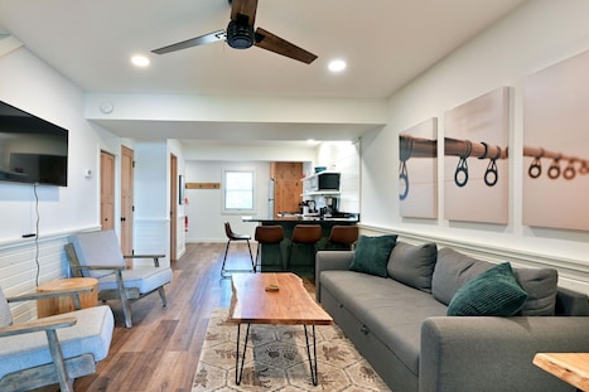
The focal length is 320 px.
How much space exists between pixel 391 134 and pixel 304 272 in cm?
255

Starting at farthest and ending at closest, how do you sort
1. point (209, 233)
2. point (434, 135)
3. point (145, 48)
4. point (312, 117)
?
point (209, 233) > point (312, 117) > point (434, 135) > point (145, 48)

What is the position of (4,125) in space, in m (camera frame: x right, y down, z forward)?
(-2.25, -0.55, 2.24)

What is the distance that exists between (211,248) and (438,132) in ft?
20.6

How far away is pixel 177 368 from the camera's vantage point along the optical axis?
2271 millimetres

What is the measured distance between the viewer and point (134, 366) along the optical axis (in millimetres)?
2266

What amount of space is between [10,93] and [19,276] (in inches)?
61.7

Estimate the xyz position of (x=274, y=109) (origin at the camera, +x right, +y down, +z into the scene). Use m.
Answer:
(-0.29, -1.11, 4.18)

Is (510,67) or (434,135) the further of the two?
(434,135)

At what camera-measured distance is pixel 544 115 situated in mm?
2240

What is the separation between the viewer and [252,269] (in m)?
5.82

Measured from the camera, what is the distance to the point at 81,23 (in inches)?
90.8

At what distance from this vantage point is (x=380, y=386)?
222 cm

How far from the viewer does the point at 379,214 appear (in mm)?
4635

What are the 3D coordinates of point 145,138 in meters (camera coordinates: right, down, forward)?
(-2.47, -0.95, 5.04)

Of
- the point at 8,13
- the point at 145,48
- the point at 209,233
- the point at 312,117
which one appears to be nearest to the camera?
the point at 8,13

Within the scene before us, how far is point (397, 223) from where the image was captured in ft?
13.5

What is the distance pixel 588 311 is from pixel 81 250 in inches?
159

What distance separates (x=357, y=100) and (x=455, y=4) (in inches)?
80.1

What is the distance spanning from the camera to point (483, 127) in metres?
2.75

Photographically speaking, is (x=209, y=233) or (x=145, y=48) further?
(x=209, y=233)

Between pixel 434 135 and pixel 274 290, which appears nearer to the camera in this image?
pixel 274 290

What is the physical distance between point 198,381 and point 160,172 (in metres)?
4.51
